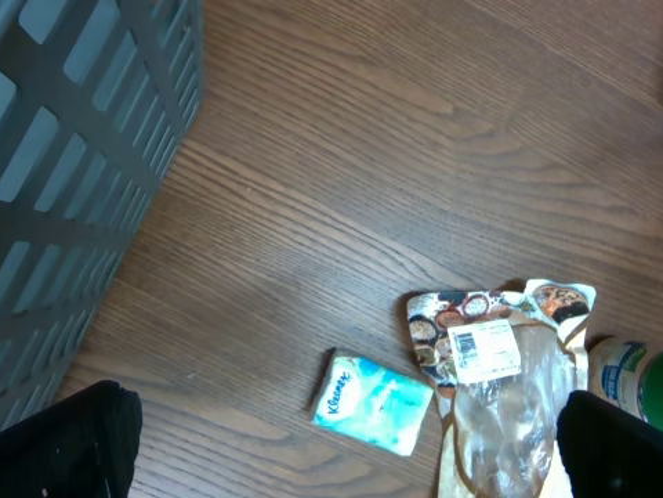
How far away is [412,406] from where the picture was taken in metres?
0.313

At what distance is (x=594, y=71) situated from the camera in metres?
0.385

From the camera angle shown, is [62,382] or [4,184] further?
[62,382]

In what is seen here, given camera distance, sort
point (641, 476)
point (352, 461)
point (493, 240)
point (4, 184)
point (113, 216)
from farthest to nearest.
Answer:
point (493, 240) → point (352, 461) → point (113, 216) → point (4, 184) → point (641, 476)

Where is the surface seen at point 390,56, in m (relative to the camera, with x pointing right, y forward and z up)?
(0.047, 0.358, 0.155)

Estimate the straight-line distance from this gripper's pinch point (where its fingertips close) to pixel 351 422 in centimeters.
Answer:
22.8

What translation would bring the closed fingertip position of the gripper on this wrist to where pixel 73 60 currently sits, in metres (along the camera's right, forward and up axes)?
(-0.077, 0.036, 0.089)

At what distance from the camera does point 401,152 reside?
0.354 m

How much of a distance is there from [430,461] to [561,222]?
22.2 cm

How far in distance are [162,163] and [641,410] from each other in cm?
36.1

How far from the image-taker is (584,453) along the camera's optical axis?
8.4 centimetres

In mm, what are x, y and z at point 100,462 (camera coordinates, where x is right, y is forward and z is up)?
(-44, 86, -41)

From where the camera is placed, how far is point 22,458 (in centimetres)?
6.7

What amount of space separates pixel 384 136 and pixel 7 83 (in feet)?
0.911

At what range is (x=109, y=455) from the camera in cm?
9.1

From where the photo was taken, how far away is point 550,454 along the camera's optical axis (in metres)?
0.320

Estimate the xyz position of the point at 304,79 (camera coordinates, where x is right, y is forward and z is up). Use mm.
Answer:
(-20, 347, 131)

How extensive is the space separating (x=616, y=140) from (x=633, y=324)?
16.0 centimetres

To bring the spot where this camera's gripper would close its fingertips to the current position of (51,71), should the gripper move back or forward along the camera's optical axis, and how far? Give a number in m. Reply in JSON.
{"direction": "forward", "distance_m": 0.028}

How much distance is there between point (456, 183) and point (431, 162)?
26mm

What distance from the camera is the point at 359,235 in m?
0.345

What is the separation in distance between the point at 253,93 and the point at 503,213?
22.0cm

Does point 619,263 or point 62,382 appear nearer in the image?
point 62,382

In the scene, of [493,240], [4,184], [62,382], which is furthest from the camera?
[493,240]

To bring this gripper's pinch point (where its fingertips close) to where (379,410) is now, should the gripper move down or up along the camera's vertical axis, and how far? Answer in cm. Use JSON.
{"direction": "down", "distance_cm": 7.7}

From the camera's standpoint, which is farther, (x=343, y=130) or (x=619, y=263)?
(x=619, y=263)

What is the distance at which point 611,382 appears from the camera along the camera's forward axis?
32.6 cm
